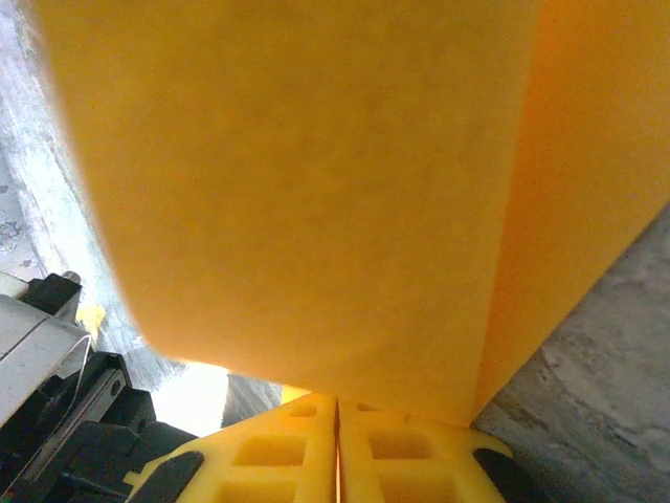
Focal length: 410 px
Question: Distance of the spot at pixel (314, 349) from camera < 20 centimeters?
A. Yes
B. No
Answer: A

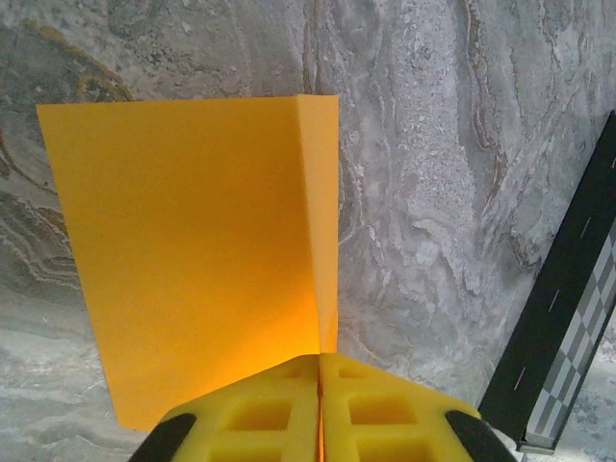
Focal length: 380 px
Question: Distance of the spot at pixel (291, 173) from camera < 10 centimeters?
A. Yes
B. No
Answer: A

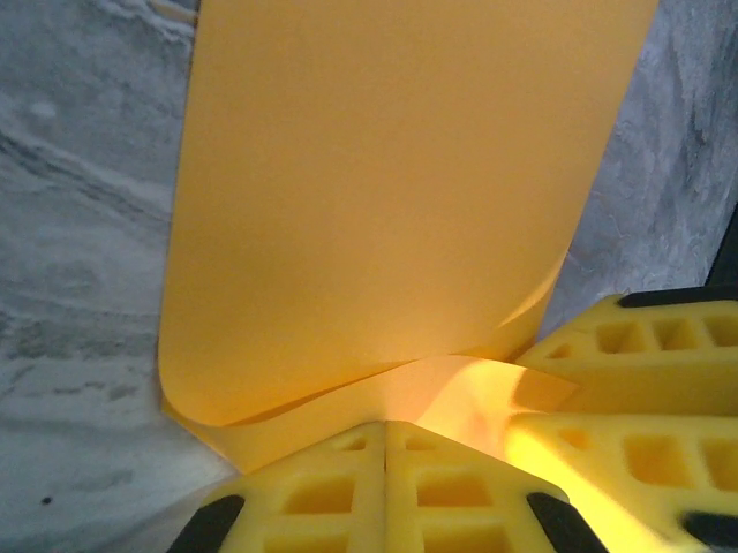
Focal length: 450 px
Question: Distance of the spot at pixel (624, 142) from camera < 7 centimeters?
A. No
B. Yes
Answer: A

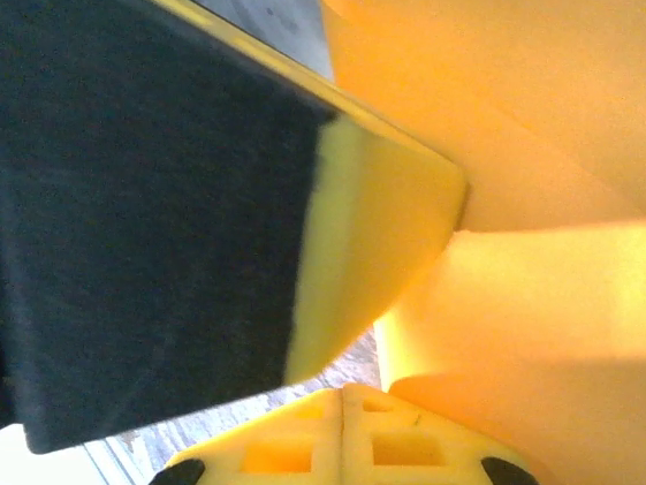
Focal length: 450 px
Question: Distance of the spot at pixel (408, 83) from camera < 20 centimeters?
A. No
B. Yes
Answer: B

